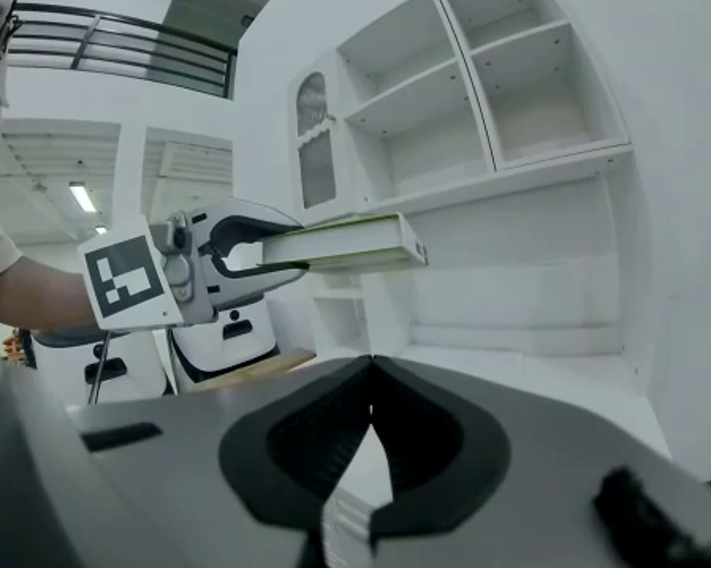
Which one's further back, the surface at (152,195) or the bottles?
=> not in this picture
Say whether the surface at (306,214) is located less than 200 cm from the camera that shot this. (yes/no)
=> yes
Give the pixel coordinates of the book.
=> (355,246)
